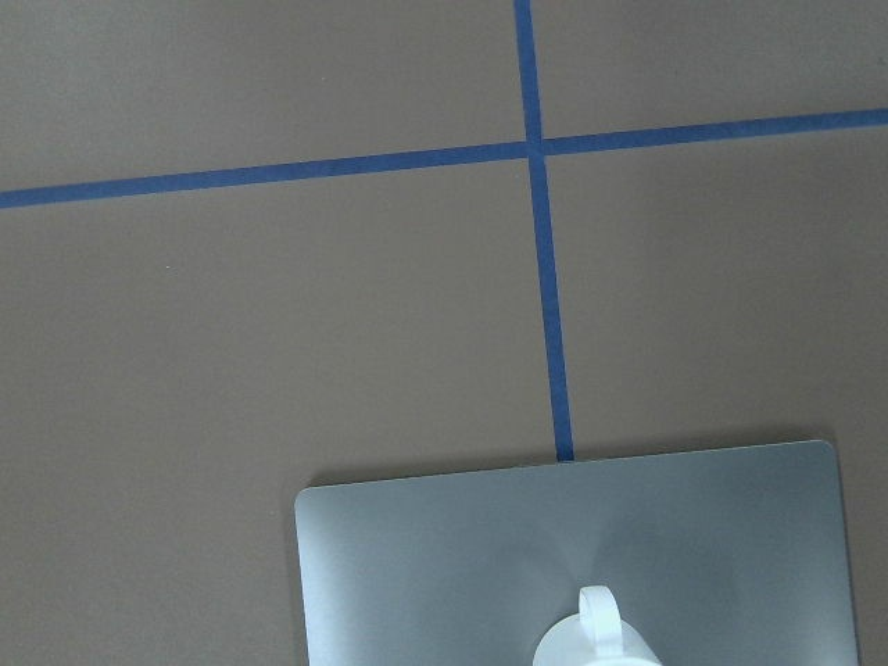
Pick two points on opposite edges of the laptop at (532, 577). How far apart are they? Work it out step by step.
Real size ≈ 29.7 cm
Edge pixels: (303, 597), (846, 551)
Size in pixels = sqrt((846 - 303)^2 + (597 - 551)^2) = 545 px
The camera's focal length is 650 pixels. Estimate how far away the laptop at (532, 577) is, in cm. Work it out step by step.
Distance = focal length * real size / size in pixels = 650 * 29.7 / 545 = 35.4 cm
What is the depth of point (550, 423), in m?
0.364
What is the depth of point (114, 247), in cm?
37.3
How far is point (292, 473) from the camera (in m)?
0.368
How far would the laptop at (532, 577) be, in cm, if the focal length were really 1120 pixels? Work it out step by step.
Distance = focal length * real size / size in pixels = 1120 * 29.7 / 545 = 61.0 cm
